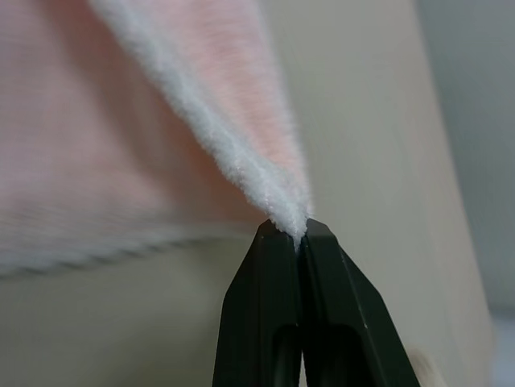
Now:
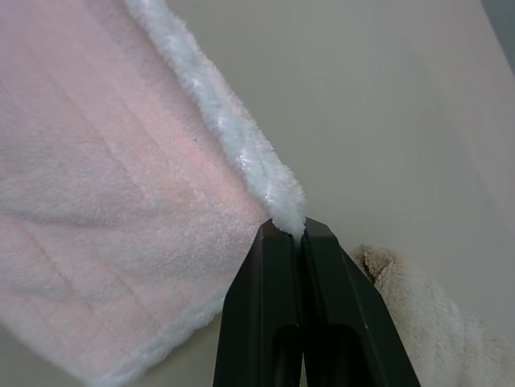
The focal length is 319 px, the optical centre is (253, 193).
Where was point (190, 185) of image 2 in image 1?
hidden
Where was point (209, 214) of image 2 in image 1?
hidden
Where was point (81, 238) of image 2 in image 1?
hidden
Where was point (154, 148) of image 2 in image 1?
hidden
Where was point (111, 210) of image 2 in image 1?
hidden
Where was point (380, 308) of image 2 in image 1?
on the gripper
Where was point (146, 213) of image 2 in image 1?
hidden
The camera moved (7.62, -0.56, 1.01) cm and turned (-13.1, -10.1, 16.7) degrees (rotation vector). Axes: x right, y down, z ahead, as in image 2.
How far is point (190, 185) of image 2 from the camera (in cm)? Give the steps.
Same point in image 1: hidden, so can't triangulate
Depth: about 10.1 cm
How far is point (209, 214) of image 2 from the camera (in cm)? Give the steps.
Same point in image 1: hidden, so can't triangulate
Depth: about 10.0 cm
